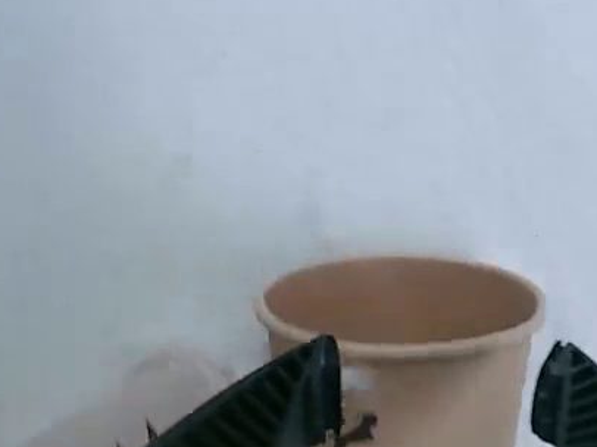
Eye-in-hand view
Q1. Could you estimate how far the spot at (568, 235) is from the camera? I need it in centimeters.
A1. 19.0 centimeters

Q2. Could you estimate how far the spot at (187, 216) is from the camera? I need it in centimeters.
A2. 21.6 centimeters

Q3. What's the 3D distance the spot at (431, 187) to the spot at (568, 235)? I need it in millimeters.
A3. 43 millimeters

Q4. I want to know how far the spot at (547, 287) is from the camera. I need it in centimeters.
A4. 19.3 centimeters

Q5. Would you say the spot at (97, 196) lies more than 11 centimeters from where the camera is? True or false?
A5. true

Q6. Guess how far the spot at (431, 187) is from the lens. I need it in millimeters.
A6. 197 millimeters

